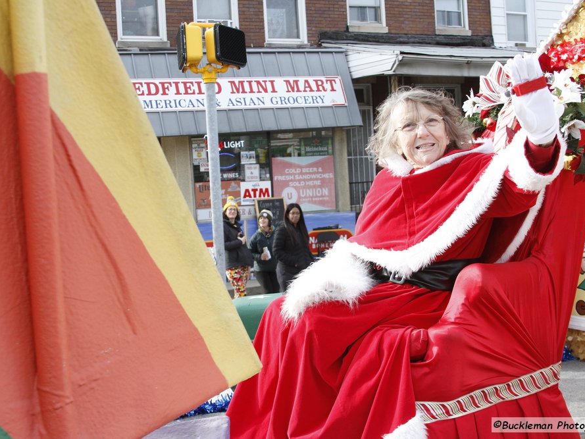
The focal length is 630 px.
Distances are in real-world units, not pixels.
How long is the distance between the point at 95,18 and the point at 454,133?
2571 mm

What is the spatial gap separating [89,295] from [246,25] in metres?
12.3

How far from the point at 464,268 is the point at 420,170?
0.63 metres

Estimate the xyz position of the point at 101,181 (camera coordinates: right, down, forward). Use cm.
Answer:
(-28, -6, 93)

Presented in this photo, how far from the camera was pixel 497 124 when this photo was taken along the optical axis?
11.3ft

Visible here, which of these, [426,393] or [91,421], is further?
[426,393]

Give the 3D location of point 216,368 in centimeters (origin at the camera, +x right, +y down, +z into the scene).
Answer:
(-12, 24, 103)

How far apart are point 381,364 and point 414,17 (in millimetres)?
12423

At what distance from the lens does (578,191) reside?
3.16 meters

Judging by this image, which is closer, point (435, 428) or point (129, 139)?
point (129, 139)

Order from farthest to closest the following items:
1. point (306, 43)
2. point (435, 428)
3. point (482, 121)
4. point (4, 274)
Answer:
point (306, 43), point (482, 121), point (435, 428), point (4, 274)

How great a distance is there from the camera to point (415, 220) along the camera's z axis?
3133 millimetres

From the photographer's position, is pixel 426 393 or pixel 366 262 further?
pixel 366 262

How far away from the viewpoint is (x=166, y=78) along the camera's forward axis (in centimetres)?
1154

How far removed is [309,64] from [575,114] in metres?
9.78

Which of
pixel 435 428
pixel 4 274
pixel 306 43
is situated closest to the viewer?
pixel 4 274

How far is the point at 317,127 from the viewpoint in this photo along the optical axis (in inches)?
480

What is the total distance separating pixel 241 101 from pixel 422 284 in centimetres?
930

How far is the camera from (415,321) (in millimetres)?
2885

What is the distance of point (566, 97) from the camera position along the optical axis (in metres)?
3.03

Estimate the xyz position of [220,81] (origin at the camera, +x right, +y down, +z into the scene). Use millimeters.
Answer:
(-1343, -2576, 11838)

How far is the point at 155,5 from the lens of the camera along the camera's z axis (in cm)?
1210

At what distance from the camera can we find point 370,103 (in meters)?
13.7
